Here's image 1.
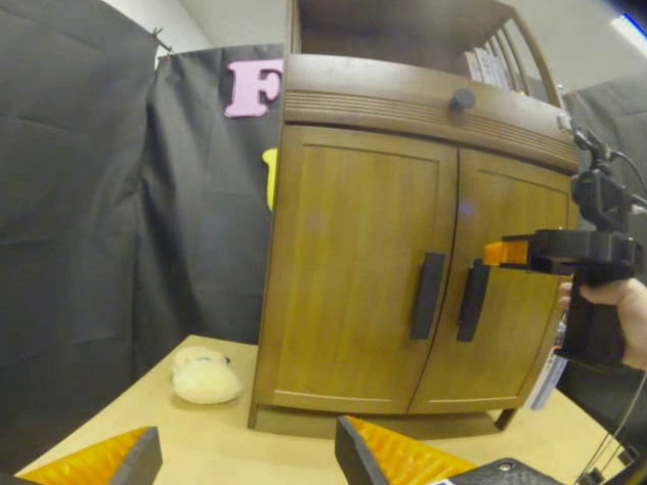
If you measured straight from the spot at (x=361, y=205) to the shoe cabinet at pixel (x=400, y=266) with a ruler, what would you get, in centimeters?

around 12.2 cm

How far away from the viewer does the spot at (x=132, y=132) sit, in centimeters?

around 115.5 cm

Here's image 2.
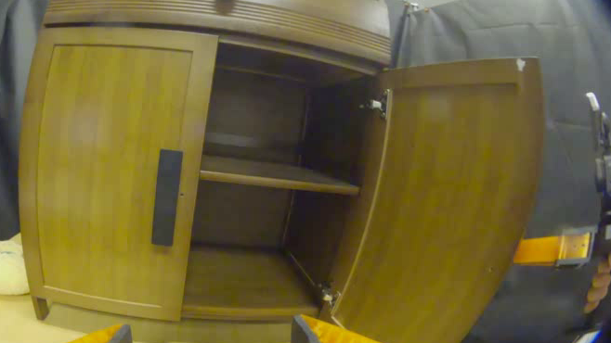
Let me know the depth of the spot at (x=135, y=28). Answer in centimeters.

around 32.4 cm

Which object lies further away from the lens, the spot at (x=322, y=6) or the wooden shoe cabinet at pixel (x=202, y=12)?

the spot at (x=322, y=6)

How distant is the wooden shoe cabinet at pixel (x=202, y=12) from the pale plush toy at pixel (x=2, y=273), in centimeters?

around 73.7 cm

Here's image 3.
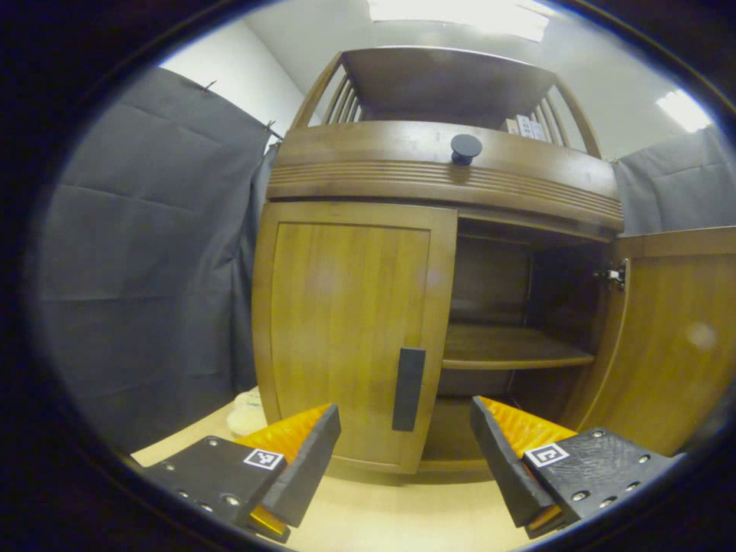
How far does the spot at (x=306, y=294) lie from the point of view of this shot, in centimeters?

around 32.4 cm

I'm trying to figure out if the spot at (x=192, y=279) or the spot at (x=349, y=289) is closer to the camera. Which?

the spot at (x=349, y=289)

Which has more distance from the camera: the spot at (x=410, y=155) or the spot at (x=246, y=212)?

the spot at (x=246, y=212)

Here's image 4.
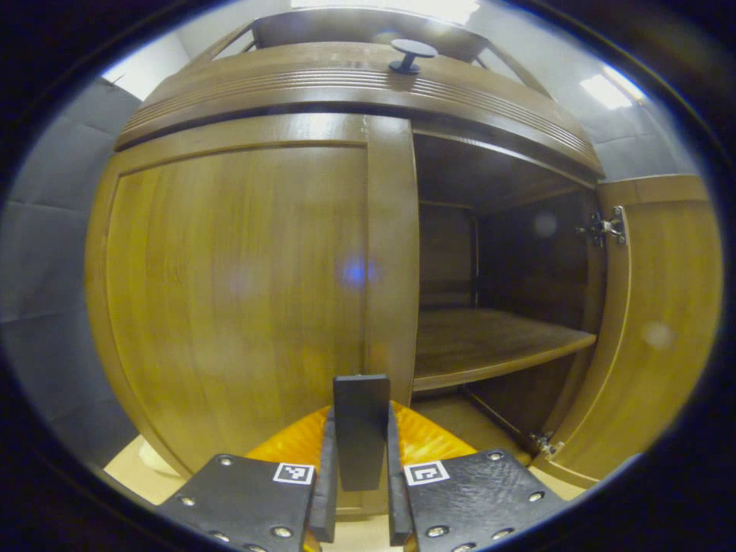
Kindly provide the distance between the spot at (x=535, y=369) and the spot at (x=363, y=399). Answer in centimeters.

around 42.9 cm

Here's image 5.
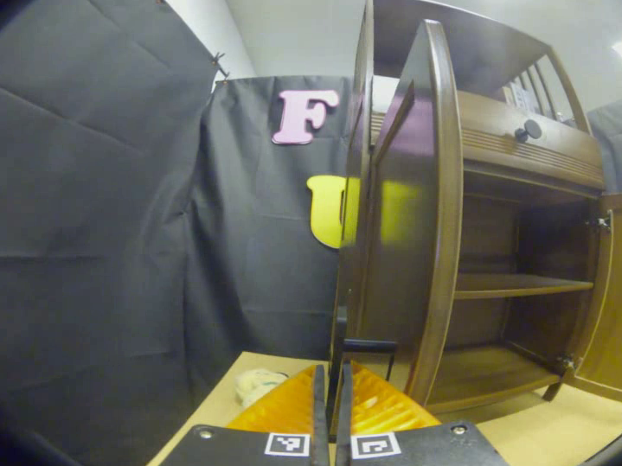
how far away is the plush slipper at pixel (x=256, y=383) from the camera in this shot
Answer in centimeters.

around 57.9 cm

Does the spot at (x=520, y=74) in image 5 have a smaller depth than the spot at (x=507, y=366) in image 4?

no

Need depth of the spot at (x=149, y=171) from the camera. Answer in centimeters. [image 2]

around 36.9 cm

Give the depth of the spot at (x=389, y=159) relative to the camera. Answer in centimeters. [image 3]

around 31.1 cm

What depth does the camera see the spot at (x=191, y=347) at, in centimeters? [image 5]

around 106.0 cm

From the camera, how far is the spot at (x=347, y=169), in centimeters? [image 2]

around 64.9 cm

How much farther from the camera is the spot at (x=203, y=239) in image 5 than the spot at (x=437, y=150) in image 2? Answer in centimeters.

69.5 cm

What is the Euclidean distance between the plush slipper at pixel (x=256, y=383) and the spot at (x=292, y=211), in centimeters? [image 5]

around 77.0 cm

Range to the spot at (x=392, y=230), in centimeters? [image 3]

around 30.2 cm

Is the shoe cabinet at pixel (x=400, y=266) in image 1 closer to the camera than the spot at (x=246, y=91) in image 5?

yes

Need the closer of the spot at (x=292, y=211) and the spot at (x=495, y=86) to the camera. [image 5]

the spot at (x=495, y=86)

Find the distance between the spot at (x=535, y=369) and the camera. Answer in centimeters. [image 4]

around 35.8 cm

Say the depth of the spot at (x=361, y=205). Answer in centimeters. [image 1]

around 48.8 cm

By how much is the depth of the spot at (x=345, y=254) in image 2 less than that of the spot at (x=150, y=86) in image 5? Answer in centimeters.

19.9 cm

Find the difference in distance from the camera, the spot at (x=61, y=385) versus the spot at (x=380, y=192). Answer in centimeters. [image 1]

around 24.5 cm

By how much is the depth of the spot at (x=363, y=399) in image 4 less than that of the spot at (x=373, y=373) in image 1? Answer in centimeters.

40.4 cm

